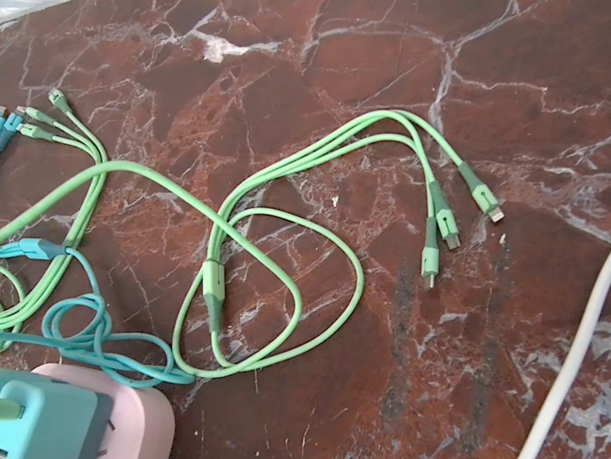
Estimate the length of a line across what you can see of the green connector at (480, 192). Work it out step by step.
Real span ≈ 3.9 cm
Edges: (461, 163), (499, 220)
Span in pixels = √((499 − 461)² + (220 − 163)²) = 69 px
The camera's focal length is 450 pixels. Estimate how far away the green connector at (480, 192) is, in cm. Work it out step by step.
Depth = focal length × real span ÷ span in pixels = 450 × 3.9 ÷ 69 = 25.4 cm
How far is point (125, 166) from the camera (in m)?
0.331
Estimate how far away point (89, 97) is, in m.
0.372
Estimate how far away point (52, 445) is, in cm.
21.1
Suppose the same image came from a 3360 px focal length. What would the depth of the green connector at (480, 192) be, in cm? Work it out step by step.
Depth = focal length × real span ÷ span in pixels = 3360 × 3.9 ÷ 69 = 189.9 cm
